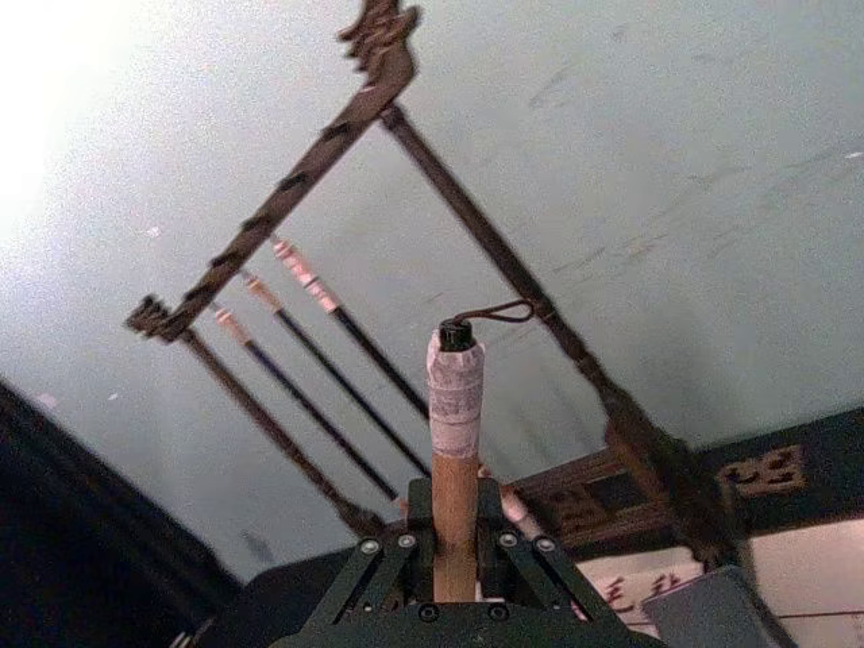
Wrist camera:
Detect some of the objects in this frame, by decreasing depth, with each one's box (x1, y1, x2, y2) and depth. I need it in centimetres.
1. black calligraphy brush: [211, 302, 398, 502], 35.9 cm
2. black calligraphy brush: [240, 269, 431, 477], 33.7 cm
3. gray rectangular object: [643, 566, 795, 648], 23.7 cm

